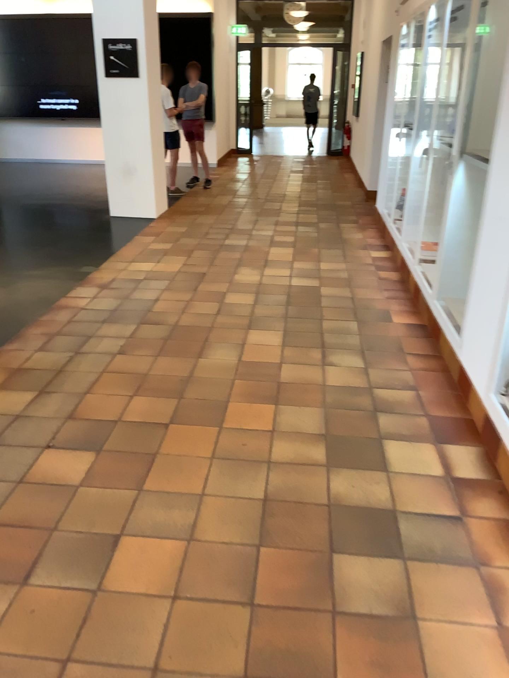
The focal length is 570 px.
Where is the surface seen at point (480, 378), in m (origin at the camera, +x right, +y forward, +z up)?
(1.14, 2.85, -0.24)

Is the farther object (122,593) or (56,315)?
(56,315)

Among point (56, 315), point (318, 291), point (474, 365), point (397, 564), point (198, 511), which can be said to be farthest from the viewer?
point (318, 291)

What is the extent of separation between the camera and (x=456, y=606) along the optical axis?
1795 mm

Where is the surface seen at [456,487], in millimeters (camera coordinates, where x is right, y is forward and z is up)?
(838, 2340, -645)

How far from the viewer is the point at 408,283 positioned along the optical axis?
15.5 ft

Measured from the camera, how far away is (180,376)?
10.5ft

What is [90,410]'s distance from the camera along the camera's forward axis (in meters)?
2.83

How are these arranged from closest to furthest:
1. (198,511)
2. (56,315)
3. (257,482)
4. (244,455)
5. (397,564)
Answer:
1. (397,564)
2. (198,511)
3. (257,482)
4. (244,455)
5. (56,315)

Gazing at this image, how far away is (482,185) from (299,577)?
7.13 feet

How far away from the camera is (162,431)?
8.77ft

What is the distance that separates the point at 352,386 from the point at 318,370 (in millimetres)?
250

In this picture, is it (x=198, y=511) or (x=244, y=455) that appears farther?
(x=244, y=455)

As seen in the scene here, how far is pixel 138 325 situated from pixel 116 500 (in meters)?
1.78

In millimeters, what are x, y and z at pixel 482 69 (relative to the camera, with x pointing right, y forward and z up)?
(1393, 3438, 1599)

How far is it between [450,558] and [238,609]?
30.4 inches

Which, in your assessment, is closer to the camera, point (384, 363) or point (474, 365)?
point (474, 365)

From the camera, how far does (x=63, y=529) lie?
207 cm

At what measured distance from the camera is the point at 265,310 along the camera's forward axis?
4.14m

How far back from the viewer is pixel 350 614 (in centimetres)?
176

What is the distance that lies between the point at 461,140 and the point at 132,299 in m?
2.57

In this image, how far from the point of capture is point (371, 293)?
449cm

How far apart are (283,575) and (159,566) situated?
0.42 meters
